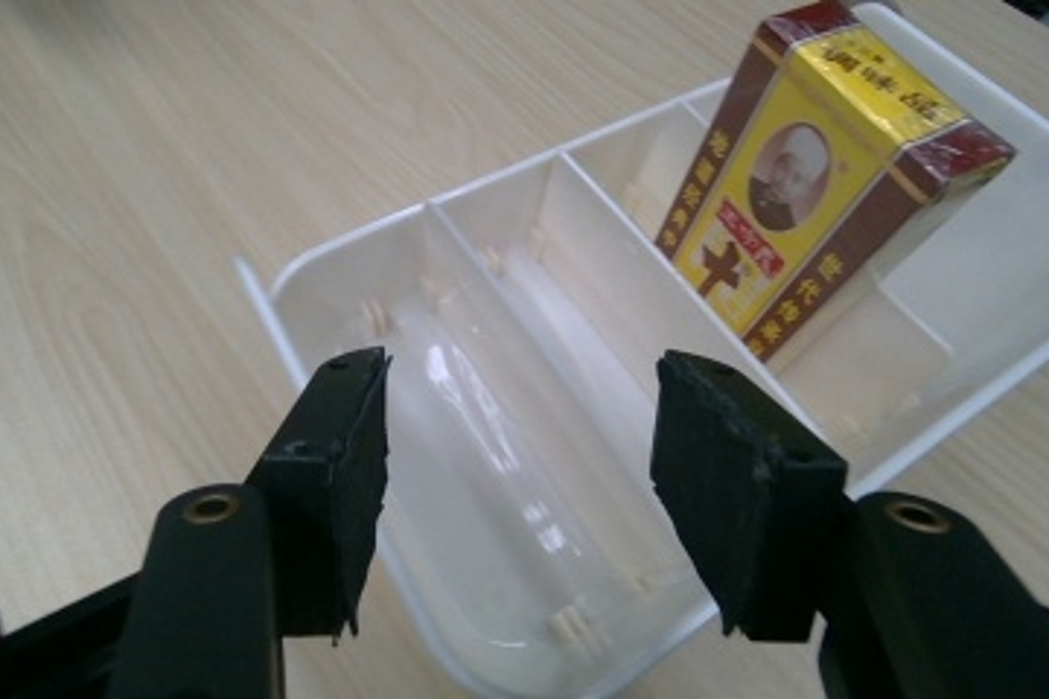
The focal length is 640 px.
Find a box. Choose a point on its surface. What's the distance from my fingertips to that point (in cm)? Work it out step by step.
Where the fingertips would meet: pixel (509, 386), depth ≈ 11.2 cm
Box: pixel (843, 155), depth ≈ 14.5 cm
Ahead = object depth - fingertip depth = 14.5 - 11.2 = 3.3 cm
Right of the fingertips ≈ 8.0 cm
Down from the fingertips ≈ -5.1 cm
Straight-line distance = √(ahead² + right² + down²) = √(3.3² + 8.0² + (-5.1)²) = 10.0 cm
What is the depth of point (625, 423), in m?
0.232
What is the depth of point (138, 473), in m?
0.215
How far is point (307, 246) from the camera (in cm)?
26.5
